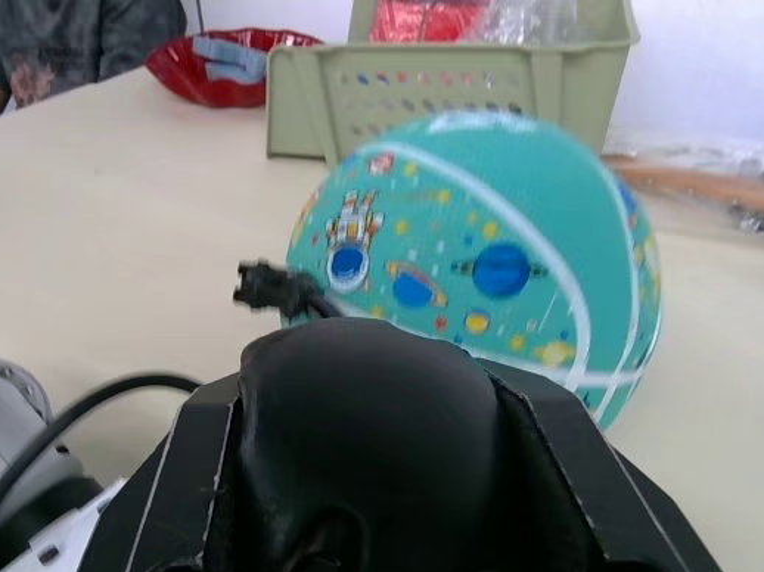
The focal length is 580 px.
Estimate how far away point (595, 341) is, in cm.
21.2
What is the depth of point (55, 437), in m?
0.195
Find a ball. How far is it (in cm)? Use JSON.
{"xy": [478, 232], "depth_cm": 21.1}
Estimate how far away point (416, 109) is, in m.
0.508
